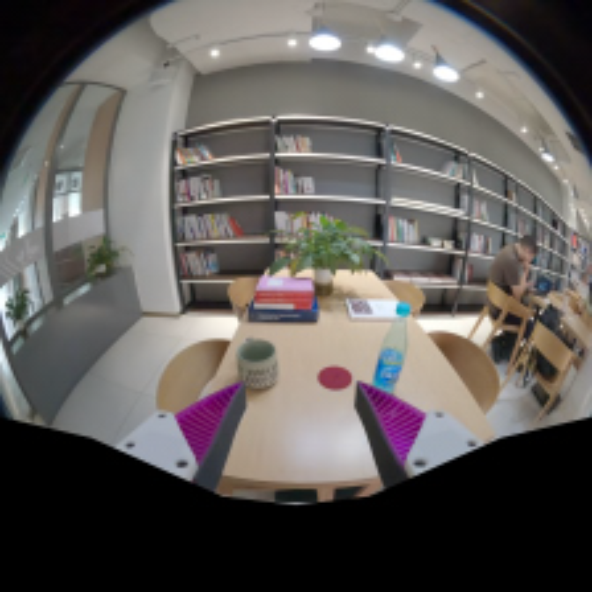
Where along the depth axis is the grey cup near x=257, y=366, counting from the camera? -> Estimated at 0.49 m.
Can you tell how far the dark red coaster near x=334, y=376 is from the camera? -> That's 0.57 m.
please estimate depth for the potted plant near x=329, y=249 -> Roughly 0.90 m.
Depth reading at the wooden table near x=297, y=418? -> 0.44 m.
